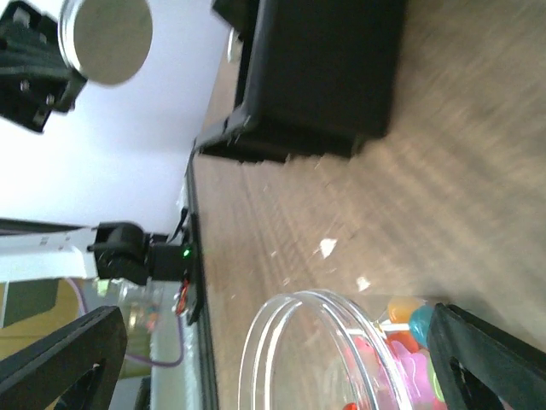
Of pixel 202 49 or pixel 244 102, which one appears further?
pixel 202 49

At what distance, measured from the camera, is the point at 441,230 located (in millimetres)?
138

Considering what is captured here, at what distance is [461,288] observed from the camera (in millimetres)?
126

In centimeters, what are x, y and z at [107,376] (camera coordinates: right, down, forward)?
(-4.2, 4.4, 8.5)

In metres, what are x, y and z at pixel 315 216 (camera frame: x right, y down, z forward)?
(0.030, 0.008, 0.230)

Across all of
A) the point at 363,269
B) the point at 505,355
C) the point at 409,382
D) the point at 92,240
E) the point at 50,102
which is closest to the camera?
the point at 505,355

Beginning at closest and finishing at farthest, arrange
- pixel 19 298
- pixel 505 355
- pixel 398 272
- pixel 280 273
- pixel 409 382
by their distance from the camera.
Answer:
1. pixel 505 355
2. pixel 409 382
3. pixel 398 272
4. pixel 280 273
5. pixel 19 298

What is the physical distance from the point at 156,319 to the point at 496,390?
0.962 m

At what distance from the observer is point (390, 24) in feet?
0.556

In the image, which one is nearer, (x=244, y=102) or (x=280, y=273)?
(x=244, y=102)

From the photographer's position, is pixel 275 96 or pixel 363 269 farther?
pixel 363 269

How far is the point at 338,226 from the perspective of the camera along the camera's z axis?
0.671 feet

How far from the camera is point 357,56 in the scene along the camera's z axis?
6.32 inches

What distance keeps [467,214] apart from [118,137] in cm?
73.1

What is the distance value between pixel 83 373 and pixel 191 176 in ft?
2.154

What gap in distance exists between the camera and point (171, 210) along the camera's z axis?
88.0 centimetres

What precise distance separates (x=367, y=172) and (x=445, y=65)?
0.064 m

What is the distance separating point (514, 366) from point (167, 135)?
2.469 feet

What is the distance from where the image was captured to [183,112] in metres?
0.712

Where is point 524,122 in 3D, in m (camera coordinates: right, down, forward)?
(0.087, -0.028, 0.113)

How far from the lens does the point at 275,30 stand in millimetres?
137

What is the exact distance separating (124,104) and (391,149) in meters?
0.643

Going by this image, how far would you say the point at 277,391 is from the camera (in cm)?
24.4
